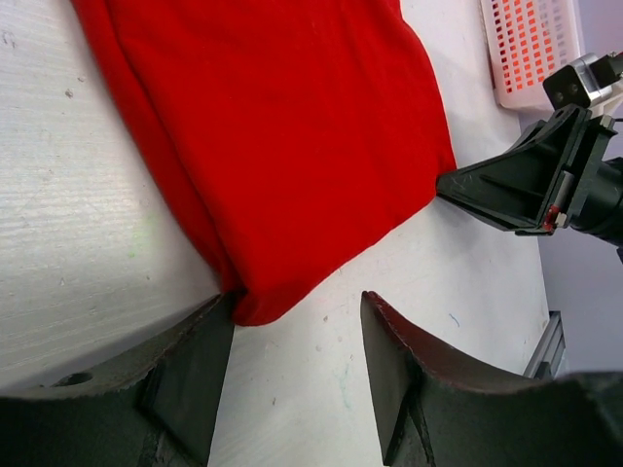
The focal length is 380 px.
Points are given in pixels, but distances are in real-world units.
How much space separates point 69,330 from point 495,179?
291 mm

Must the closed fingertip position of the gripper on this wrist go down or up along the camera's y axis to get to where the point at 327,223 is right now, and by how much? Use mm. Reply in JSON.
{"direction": "up", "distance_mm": 31}

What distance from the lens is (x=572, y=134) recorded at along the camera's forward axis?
0.917 ft

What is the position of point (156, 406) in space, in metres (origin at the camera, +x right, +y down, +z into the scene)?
(-0.032, 0.034, 0.076)

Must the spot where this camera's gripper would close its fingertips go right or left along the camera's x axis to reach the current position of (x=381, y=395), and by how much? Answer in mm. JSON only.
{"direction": "right", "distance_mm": 27}

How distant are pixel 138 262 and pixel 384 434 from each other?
93 mm

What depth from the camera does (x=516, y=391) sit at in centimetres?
4.1

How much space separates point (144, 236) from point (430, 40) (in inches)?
13.68

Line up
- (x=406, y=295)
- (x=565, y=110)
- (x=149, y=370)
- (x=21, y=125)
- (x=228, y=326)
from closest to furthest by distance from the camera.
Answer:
(x=149, y=370)
(x=21, y=125)
(x=228, y=326)
(x=406, y=295)
(x=565, y=110)

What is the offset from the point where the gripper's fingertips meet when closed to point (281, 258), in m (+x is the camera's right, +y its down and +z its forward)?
(-0.007, -0.016, 0.008)

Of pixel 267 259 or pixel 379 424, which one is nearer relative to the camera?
pixel 379 424

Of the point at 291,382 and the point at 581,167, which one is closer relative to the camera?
the point at 291,382

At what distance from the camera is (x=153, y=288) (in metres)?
0.127

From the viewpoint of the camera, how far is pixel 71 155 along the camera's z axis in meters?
0.112

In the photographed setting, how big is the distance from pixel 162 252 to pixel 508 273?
46.3 centimetres

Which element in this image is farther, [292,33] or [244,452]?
[292,33]

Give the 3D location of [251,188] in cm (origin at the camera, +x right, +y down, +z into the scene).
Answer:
(-2.6, -1.9, 15.2)

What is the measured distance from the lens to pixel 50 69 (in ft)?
0.363

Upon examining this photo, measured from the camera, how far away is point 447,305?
319mm

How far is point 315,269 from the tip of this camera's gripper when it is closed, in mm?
28

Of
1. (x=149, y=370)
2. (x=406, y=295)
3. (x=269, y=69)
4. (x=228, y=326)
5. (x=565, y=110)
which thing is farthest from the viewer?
(x=565, y=110)

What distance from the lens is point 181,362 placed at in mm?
90

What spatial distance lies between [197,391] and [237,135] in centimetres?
9.5

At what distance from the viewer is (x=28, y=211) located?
10.3cm

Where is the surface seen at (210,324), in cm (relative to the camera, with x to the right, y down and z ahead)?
(-3.3, 2.7, 11.7)

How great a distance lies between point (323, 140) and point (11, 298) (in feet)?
0.467

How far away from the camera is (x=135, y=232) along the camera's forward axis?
0.125 meters
